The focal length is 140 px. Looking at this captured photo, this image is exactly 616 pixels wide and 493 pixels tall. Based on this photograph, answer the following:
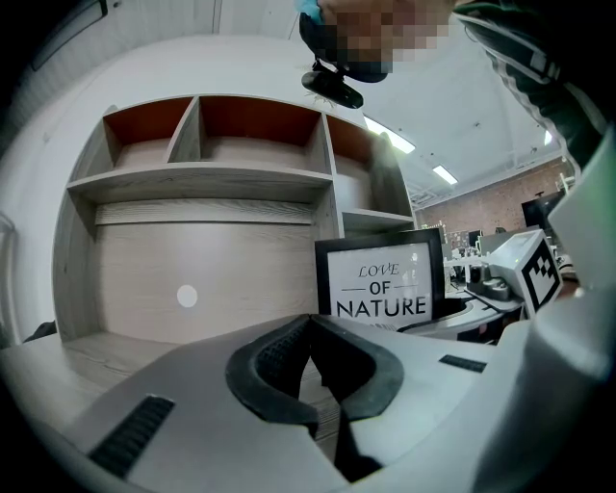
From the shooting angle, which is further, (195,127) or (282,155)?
(282,155)

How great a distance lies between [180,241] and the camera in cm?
26.9

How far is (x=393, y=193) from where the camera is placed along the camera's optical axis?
420mm

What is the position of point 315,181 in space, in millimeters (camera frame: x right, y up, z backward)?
(11, 125, -277)

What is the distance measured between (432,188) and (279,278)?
18.445 ft

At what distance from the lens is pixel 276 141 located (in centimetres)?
39.6

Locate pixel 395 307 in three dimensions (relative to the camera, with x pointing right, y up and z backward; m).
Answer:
(0.102, -0.076, -0.152)

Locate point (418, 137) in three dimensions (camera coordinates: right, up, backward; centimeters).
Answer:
(208.2, 205.7, -203.3)

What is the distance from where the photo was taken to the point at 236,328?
11.42 inches

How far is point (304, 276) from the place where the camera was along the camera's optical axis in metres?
0.364

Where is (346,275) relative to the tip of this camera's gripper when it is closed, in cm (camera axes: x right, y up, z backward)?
(3.7, 1.4, -6.6)

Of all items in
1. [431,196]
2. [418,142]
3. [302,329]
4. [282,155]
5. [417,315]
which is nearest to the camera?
[302,329]

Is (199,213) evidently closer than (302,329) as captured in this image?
No

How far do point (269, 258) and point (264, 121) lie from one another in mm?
370

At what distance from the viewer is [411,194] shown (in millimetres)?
4235

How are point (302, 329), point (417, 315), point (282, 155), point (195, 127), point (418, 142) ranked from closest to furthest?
point (302, 329) < point (417, 315) < point (195, 127) < point (282, 155) < point (418, 142)

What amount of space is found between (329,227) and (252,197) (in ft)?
0.632

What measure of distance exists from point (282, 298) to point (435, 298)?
30.3cm

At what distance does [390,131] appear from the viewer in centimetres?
155.3

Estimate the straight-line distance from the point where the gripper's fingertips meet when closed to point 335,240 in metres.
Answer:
0.098

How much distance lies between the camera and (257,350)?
0.191ft

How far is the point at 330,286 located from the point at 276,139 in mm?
452

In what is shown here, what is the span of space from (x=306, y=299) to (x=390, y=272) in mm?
249

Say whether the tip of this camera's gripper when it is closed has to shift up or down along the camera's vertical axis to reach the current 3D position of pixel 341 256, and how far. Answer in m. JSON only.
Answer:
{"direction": "up", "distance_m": 0.038}

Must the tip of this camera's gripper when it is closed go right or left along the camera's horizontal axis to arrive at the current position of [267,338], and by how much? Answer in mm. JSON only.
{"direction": "left", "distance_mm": 31}

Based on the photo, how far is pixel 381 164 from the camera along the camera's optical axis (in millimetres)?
450

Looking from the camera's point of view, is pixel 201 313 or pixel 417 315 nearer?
pixel 417 315
